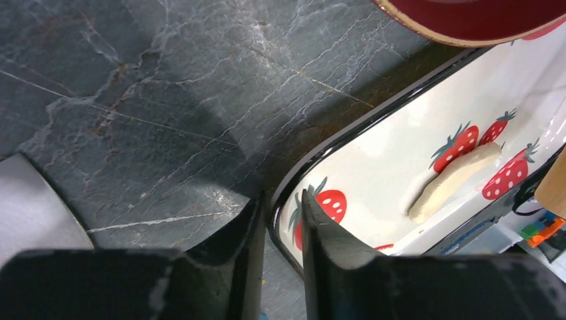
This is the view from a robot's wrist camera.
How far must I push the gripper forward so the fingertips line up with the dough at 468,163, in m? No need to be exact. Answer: 0.07 m.
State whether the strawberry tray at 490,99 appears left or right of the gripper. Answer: Right.
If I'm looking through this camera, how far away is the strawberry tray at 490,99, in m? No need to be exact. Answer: 0.20 m.
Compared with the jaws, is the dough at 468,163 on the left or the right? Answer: Right.
